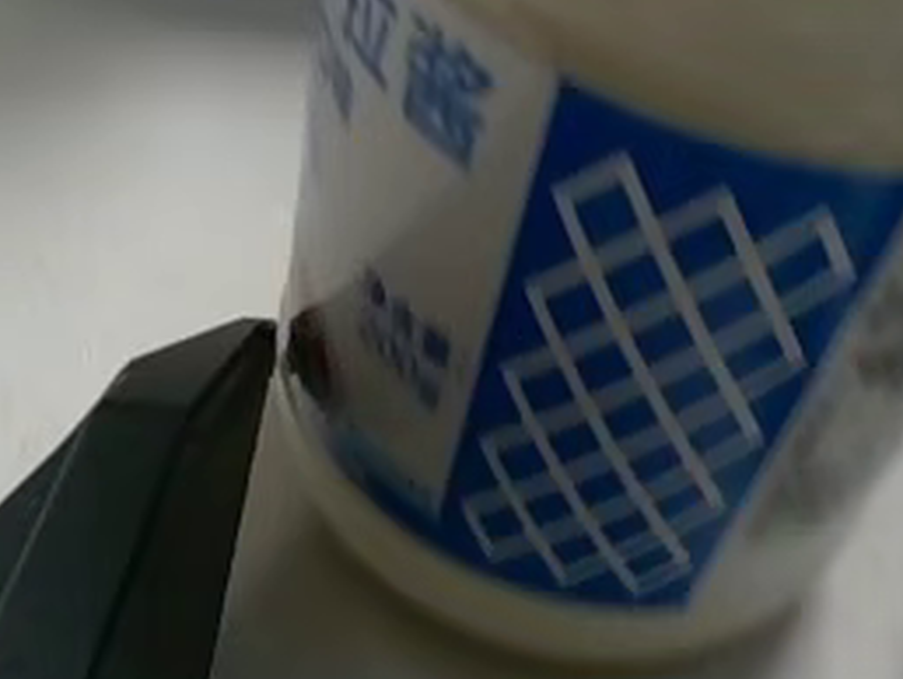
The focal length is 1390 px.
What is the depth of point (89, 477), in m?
0.080
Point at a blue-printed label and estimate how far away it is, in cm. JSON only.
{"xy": [621, 348], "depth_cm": 8.8}
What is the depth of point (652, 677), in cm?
12.4
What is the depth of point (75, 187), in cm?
15.0
